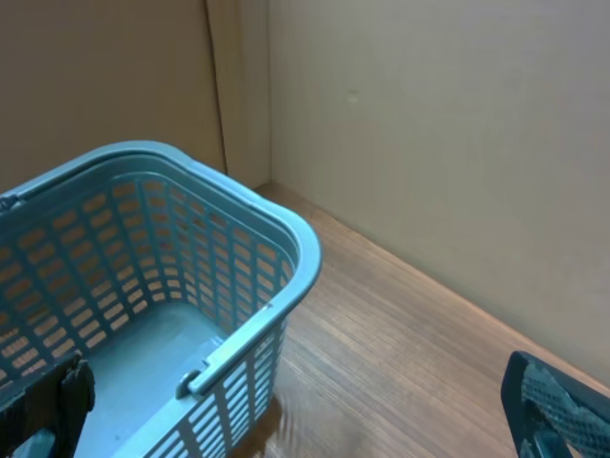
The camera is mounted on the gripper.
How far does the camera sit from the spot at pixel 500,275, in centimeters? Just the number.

61.5

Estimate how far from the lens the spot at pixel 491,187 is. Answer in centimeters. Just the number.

55.8

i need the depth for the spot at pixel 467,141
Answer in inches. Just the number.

21.5

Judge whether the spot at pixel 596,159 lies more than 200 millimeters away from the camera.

yep

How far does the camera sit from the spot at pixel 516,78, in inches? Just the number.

18.3

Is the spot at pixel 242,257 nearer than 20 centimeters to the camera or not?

nope

